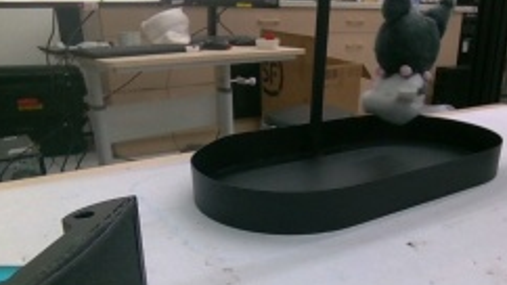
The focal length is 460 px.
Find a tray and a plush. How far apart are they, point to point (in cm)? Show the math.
Tray: at (296, 179), depth ≈ 39.2 cm
Plush: at (411, 32), depth ≈ 41.7 cm
Gap across the image ≈ 17.2 cm
Depth gap = 41.7 − 39.2 = 2.5 cm
Straight-line distance = √(gap across the image² + depth gap²) = √(17.2² + 2.5²) = 17.4 cm
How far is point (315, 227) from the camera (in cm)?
30.0
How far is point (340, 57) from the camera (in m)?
2.998
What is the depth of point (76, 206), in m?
0.338
